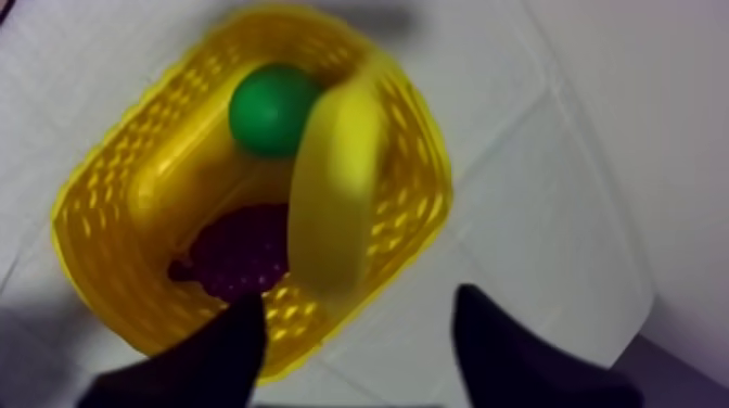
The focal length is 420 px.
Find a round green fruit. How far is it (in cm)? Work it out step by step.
Position in the image: (272, 107)
Opposite edges: (251, 152), (289, 65)
Span in the image = sqrt((289 - 251)^2 + (152 - 65)^2) = 95 px
True span: about 5.9 cm
Depth = focal length * true span / span in the image = 420 * 5.9 / 95 = 26.1 cm
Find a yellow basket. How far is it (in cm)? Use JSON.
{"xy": [102, 206], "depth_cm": 21.9}
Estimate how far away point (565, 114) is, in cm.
38.3
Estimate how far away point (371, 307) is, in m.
0.37
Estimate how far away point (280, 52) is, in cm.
24.3
